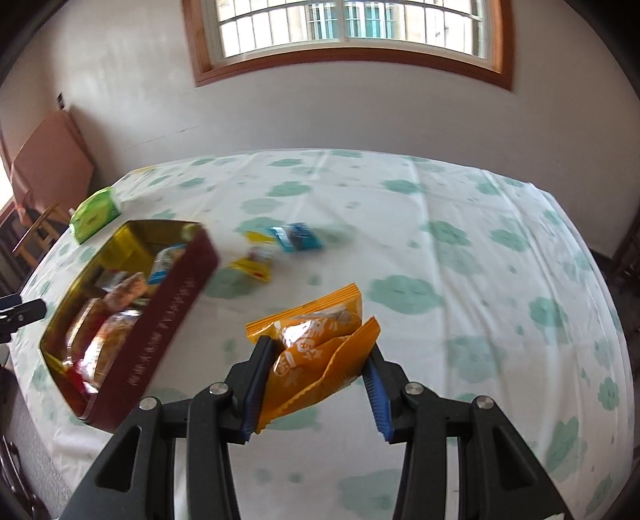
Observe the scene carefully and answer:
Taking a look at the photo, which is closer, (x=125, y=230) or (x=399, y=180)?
(x=125, y=230)

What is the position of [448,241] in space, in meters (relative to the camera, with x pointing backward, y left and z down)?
(-0.262, -0.159, -0.042)

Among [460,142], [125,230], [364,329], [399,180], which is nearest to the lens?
[364,329]

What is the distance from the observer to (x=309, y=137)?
3.430 ft

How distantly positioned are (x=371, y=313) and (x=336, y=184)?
0.234m

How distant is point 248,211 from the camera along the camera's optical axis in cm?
33.4

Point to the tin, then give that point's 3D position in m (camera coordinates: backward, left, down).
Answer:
(168, 312), at (-0.197, 0.135, 0.033)

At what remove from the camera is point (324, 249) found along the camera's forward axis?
268 mm

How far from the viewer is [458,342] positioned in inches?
7.11

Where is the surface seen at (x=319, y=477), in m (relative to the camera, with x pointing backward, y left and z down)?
(-0.125, -0.003, 0.135)

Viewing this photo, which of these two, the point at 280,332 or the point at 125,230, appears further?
the point at 125,230

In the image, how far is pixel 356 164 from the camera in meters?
0.415

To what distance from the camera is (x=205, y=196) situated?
38.3 cm

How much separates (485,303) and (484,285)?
0.024m

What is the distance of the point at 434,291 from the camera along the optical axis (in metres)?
0.218

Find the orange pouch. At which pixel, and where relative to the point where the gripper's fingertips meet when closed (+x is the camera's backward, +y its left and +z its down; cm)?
(316, 340), offset (3.1, 0.1, -1.0)

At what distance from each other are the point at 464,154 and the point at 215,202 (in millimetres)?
1097

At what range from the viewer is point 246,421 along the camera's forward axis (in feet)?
0.215

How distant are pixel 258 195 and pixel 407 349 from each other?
306mm
